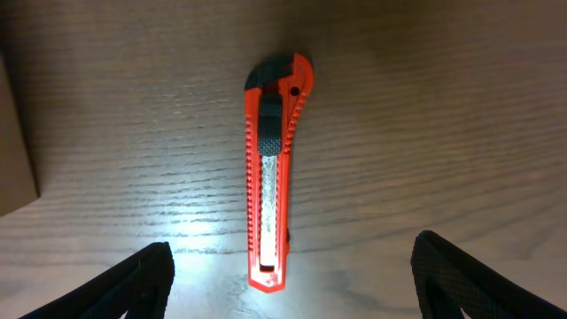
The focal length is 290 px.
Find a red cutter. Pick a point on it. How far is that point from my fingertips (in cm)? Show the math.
Where the fingertips would meet: pixel (280, 263), depth ≈ 9.5 cm
Red cutter: pixel (278, 87), depth ≈ 15.6 cm
Forward = object depth - fingertip depth = 15.6 - 9.5 = 6.1 cm
Right of the fingertips ≈ -0.1 cm
Down from the fingertips ≈ -7.3 cm
Straight-line distance = √(forward² + right² + down²) = √(6.1² + (-0.1)² + (-7.3)²) = 9.5 cm
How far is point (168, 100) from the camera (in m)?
0.17
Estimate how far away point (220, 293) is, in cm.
19.6
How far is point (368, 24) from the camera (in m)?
0.16
